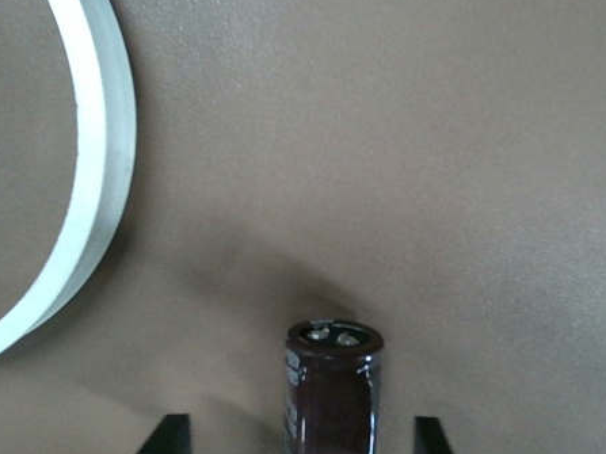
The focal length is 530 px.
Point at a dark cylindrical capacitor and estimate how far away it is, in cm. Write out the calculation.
Location: (331, 431)
Edge pixels: (284, 429), (376, 433)
Span in pixels = √((376 - 284)² + (433 - 429)²) = 92 px
True span ≈ 2.7 cm
Depth = focal length · true span / span in pixels = 530 · 2.7 / 92 = 15.6 cm
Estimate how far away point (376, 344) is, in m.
0.153
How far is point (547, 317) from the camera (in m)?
0.172
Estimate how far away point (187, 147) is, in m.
0.157
